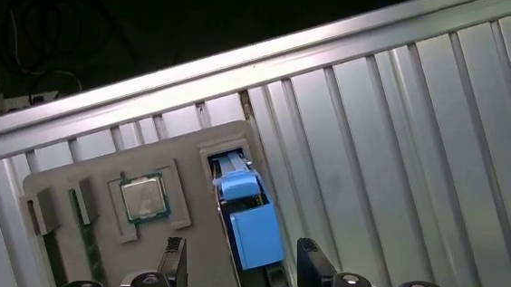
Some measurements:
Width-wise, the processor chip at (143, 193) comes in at 0.03 m.
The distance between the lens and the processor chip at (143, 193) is 0.30 m.
